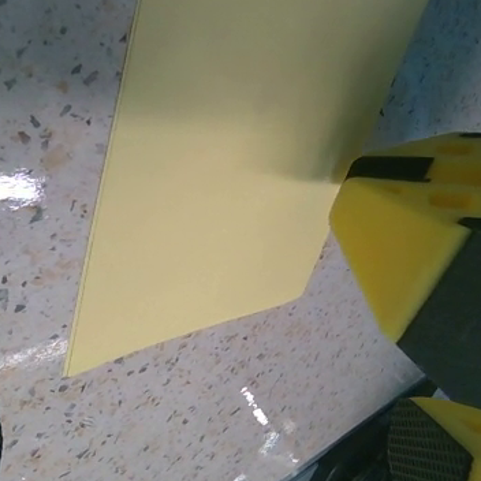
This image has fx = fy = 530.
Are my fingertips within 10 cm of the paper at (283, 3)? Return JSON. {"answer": true}
